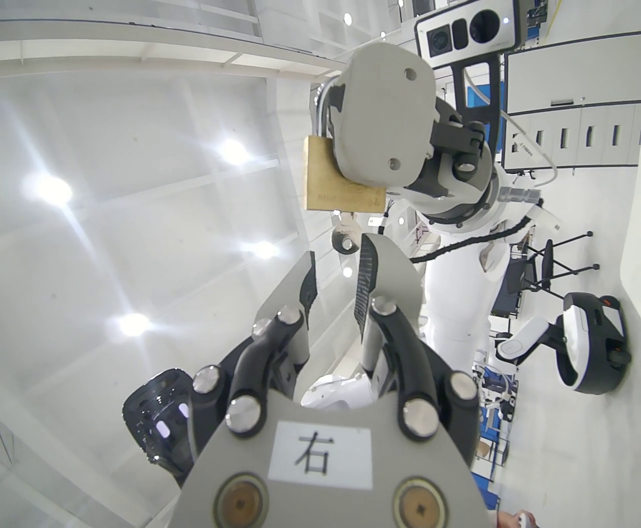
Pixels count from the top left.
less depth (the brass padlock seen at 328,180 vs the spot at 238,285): The brass padlock seen at 328,180
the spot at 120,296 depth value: 296 cm
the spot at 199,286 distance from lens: 355 cm
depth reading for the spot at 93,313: 278 cm
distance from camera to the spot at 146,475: 316 cm
